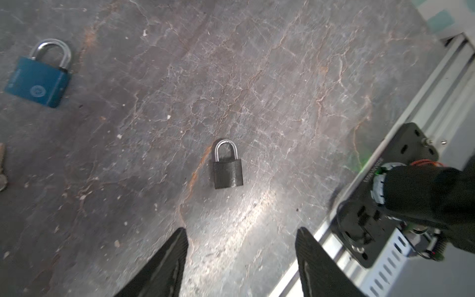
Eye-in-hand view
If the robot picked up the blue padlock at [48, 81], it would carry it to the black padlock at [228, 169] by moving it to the right in the frame.
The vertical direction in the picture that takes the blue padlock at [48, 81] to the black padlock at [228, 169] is down.
